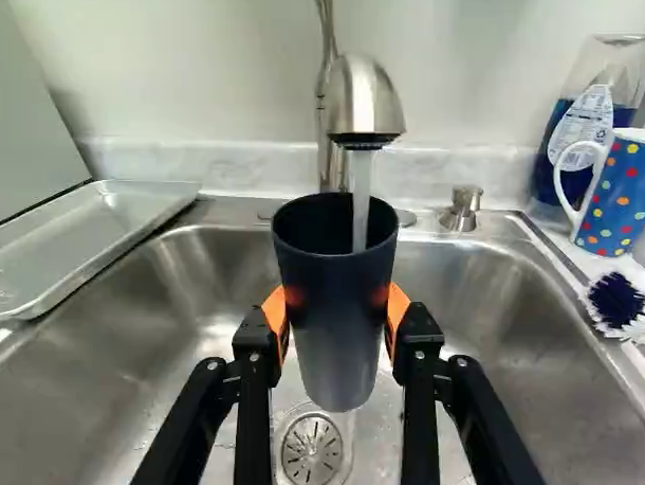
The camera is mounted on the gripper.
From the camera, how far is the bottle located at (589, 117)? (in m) Depth: 0.300 meters.
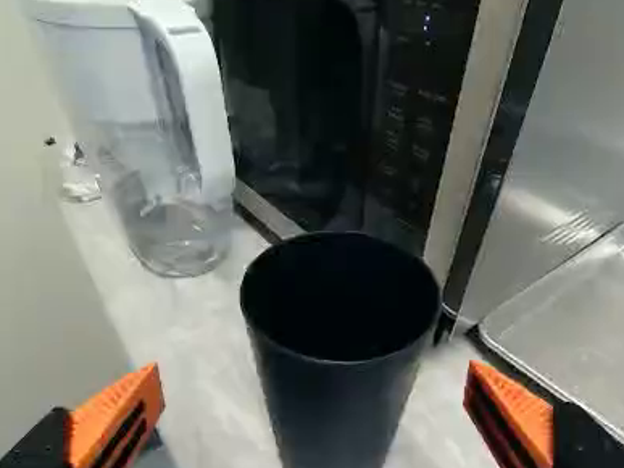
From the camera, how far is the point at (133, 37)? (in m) Depth: 0.283 meters.
